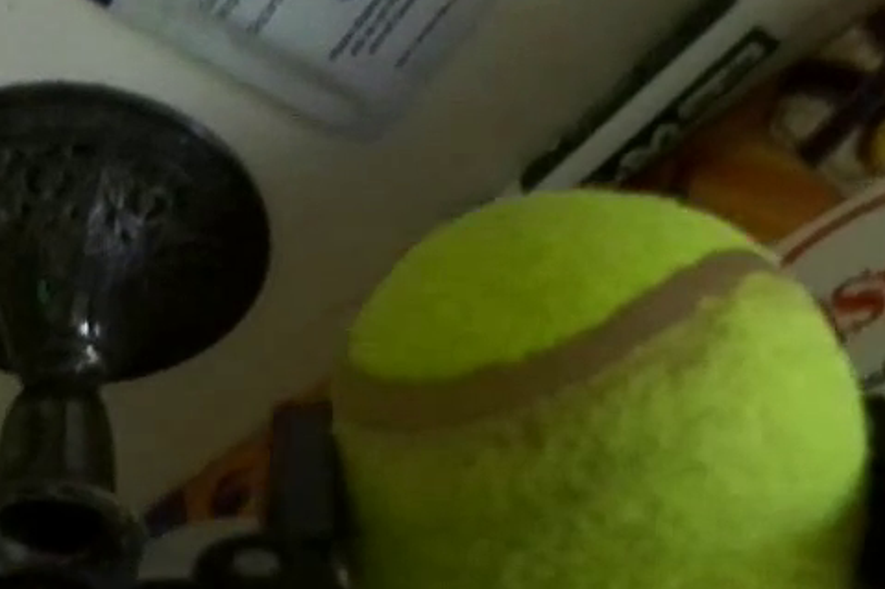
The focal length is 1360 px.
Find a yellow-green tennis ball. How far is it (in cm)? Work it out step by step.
Location: (599, 418)
Edge pixels: (346, 467), (863, 467)
Size in the image = 863 − 346 = 517 px
Actual size ≈ 5.4 cm
Depth = focal length × actual size / size in the image = 1360 × 5.4 / 517 = 14.2 cm
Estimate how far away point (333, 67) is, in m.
0.29
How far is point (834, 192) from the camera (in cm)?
27.9
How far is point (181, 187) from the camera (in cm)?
30.9
